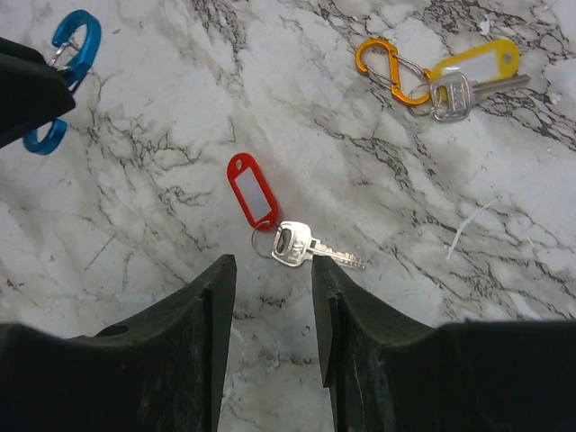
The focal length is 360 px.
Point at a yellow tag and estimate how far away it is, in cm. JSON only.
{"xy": [495, 60], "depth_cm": 18.9}
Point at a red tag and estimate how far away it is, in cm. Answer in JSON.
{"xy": [256, 200], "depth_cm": 20.5}
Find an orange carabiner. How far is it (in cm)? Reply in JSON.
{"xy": [423, 72], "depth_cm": 19.8}
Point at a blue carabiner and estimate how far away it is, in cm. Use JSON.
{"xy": [78, 67], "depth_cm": 11.6}
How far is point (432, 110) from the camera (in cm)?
19.5
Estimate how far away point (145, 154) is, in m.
0.230
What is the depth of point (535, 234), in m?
0.178
